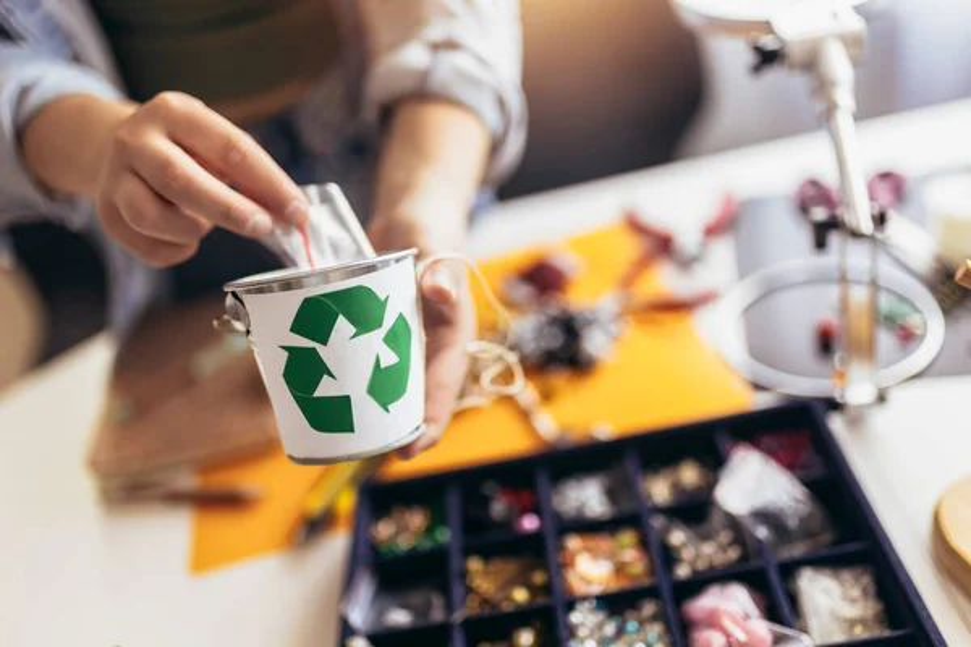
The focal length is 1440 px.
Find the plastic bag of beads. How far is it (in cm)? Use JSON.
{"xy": [772, 503], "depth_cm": 79.3}
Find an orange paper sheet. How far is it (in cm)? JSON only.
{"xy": [497, 429], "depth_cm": 92.7}
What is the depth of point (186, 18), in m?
0.908
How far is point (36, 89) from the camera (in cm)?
80.2
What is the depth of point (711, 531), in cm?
80.7
